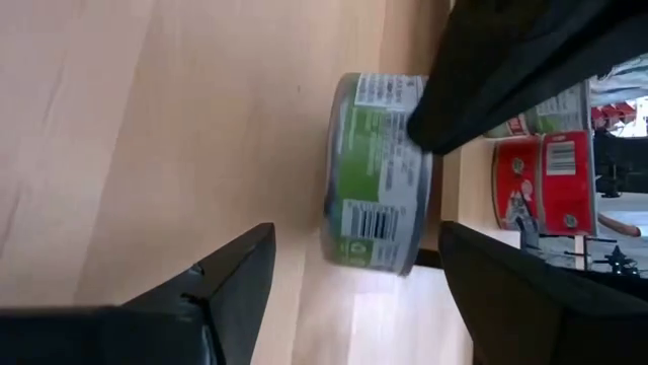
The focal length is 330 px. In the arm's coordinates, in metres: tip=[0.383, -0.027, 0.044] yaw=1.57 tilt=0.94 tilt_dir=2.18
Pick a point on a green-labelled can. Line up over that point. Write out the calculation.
Green-labelled can: at (377, 172)
Where the gripper would land: (254, 232)
Error right in the picture ≈ 0.007 m
Error up in the picture ≈ 0.022 m
Picture right, in the arm's axes = (cos(yaw), sin(yaw)) = (cos(1.57), sin(1.57)) = (0.001, 1.000)
Picture up, in the arm's axes = (-sin(yaw), cos(yaw)) = (-1.000, 0.001)
Move = error right × picture right + error up × picture up = 0.007 × (0.001, 1.000) + 0.022 × (-1.000, 0.001) = (-0.022, 0.007) m
Target = tip + move = (0.383, -0.027) + (-0.022, 0.007) = (0.361, -0.020) m
Length of the move = √((-0.022)² + 0.007²) = 0.023 m
Already lined up (within 0.02 m)? 0.023 ≥ 0.02, so no
